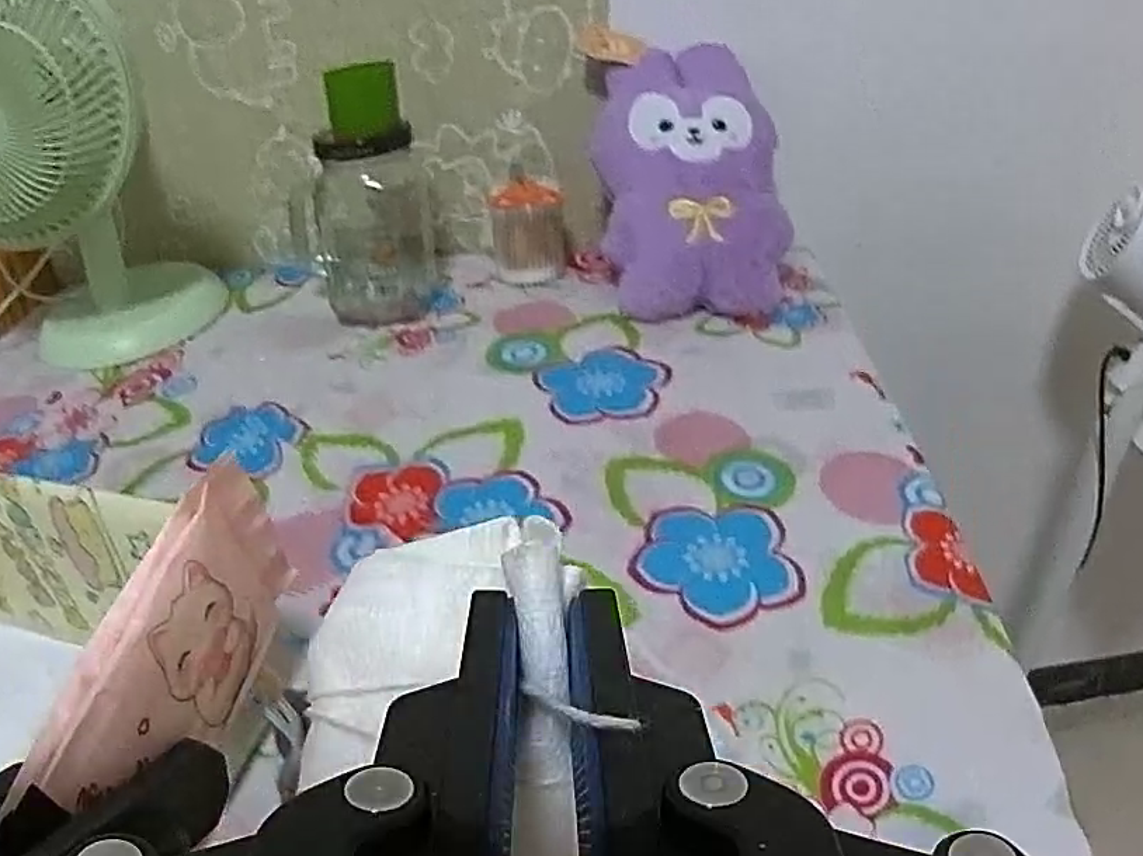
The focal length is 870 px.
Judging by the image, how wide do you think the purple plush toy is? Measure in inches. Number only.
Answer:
4.7
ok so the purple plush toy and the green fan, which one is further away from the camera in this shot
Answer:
purple plush toy
